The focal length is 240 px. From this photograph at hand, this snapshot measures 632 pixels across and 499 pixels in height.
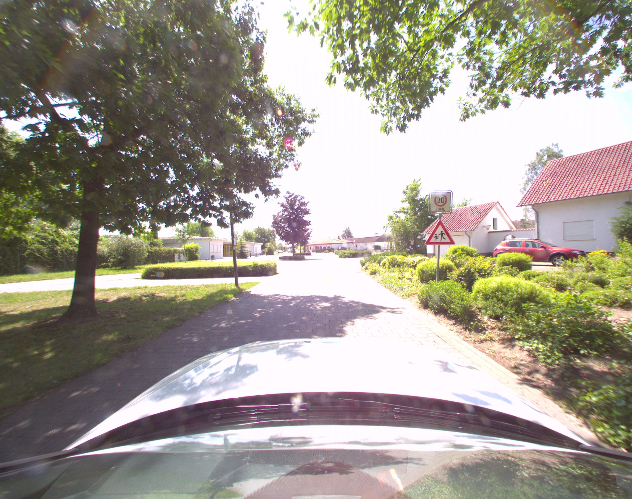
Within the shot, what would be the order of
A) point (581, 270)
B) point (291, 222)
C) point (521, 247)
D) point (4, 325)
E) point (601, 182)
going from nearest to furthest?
1. point (4, 325)
2. point (581, 270)
3. point (521, 247)
4. point (601, 182)
5. point (291, 222)

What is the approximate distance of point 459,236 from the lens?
21.0 m

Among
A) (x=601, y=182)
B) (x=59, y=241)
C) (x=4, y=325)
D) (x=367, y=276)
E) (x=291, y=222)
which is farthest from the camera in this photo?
(x=291, y=222)

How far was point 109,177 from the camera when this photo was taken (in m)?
3.71

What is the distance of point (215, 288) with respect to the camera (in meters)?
9.52

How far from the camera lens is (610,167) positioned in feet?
54.3

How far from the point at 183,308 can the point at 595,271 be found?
11.4m

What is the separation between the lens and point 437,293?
5.11m

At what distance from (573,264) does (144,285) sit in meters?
16.2

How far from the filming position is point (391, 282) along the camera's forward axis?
8764 mm

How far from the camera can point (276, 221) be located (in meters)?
35.3

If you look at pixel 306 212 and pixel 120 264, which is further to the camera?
pixel 306 212

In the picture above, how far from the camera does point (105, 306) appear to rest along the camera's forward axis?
642 cm

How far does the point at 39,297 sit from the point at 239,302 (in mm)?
6860

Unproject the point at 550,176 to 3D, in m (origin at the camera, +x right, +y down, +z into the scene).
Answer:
(19.12, -5.87, 19.64)

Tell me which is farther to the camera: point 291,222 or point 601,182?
point 291,222

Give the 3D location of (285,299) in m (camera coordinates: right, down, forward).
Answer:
(-1.07, 1.56, 7.24)

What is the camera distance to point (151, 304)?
22.2 ft

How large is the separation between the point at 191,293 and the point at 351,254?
27359 millimetres

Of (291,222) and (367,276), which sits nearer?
(367,276)

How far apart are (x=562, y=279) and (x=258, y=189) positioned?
33.1 feet

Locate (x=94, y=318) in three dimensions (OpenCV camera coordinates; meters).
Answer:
(-4.94, 1.52, 5.18)

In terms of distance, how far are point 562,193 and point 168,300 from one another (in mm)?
24695
